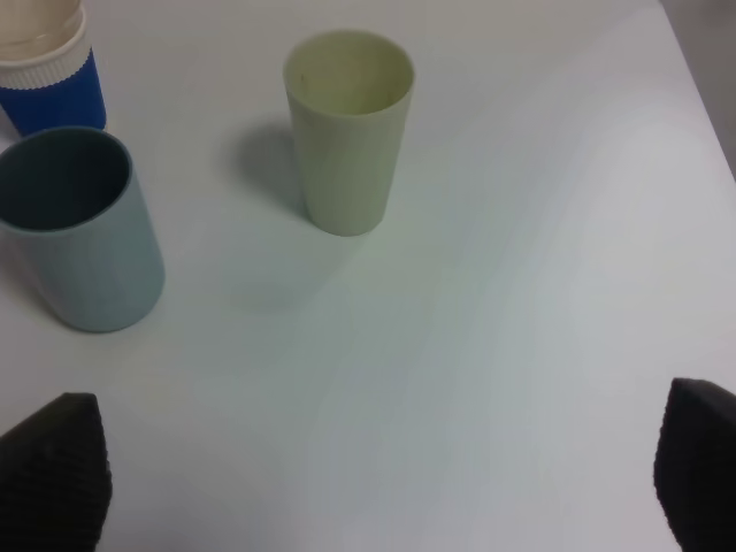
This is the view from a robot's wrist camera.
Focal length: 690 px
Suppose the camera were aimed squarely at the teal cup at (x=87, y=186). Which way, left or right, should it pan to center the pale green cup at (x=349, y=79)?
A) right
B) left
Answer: A
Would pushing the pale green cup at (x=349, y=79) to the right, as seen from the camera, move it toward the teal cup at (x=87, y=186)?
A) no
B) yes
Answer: A
